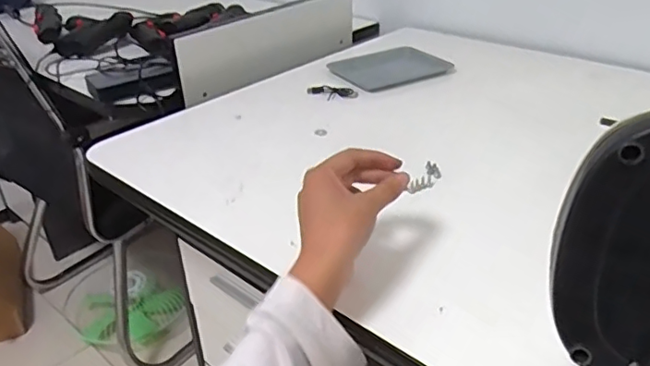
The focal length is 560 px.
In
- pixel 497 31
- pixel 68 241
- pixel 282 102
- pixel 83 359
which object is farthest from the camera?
pixel 497 31

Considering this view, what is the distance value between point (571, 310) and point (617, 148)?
104 mm

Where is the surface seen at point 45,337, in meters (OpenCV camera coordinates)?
(-0.685, 0.379, 1.372)

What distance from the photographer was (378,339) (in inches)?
15.92

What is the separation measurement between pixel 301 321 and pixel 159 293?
1.17 meters

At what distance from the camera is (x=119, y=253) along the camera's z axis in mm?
1186

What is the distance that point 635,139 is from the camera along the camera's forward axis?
292 mm

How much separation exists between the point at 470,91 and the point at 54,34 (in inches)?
30.84

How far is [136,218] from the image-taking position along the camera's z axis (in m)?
1.11

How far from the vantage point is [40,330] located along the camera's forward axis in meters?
1.38

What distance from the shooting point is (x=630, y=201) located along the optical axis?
30.4 centimetres

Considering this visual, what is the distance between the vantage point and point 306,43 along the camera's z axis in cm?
100.4

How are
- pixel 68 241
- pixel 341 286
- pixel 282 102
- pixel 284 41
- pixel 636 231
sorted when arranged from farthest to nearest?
pixel 68 241 > pixel 284 41 > pixel 282 102 > pixel 341 286 > pixel 636 231

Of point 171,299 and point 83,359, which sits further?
point 171,299

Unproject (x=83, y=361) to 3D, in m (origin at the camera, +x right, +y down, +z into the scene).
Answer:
(-0.557, 0.412, 1.291)

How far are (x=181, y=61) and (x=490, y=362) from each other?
0.61 metres

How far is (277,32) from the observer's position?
0.94 meters

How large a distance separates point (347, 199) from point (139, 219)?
0.81m

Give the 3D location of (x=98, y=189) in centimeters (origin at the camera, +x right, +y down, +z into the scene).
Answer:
(-43.1, 1.3, 106.4)

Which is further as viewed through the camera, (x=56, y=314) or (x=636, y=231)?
(x=56, y=314)

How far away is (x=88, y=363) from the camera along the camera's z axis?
1289 millimetres

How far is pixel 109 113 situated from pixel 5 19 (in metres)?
0.58

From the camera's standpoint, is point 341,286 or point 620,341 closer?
point 620,341
